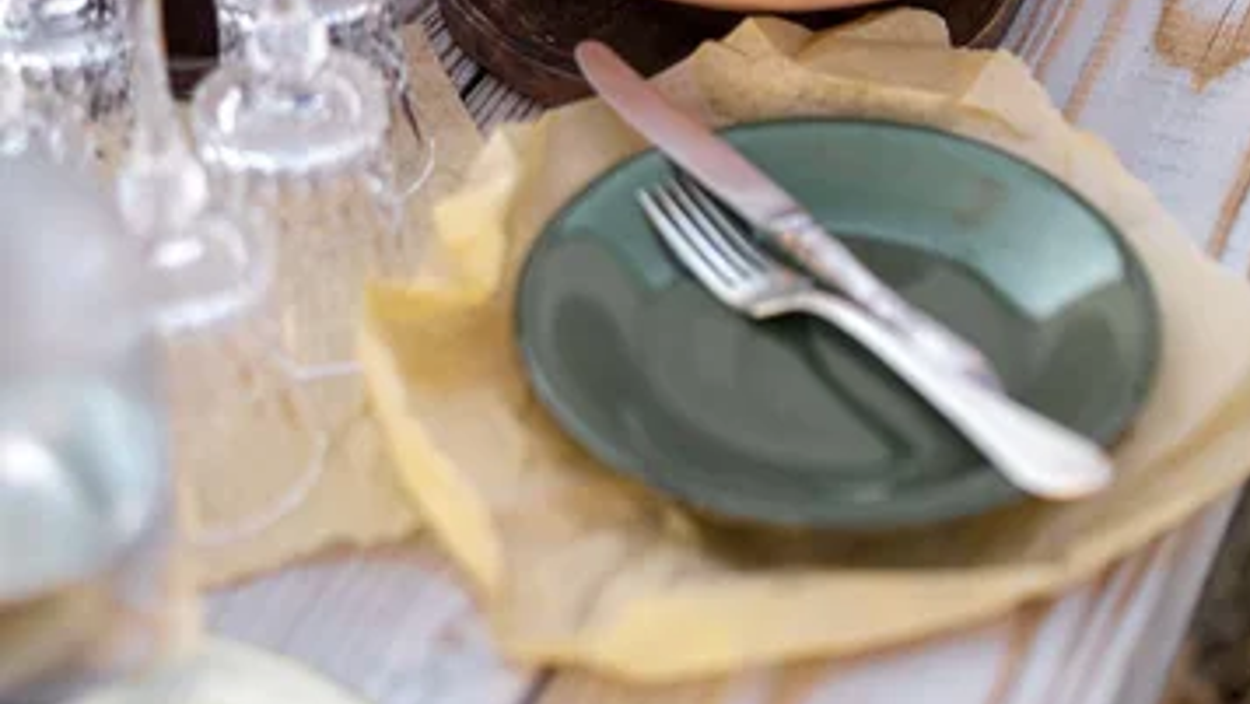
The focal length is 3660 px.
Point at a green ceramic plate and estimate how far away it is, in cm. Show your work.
Position in the image: (817, 380)
Edges: (530, 366), (1146, 295)
Apparent size = √((1146 − 530)² + (366 − 295)²) = 620 px
True size ≈ 19.4 cm
Depth = focal length × true size / apparent size = 3660 × 19.4 / 620 = 114.5 cm
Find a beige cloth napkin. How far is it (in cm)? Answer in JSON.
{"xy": [803, 586], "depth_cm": 107.2}
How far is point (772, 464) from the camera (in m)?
1.105
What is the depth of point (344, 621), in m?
1.092
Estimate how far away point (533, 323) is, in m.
1.140
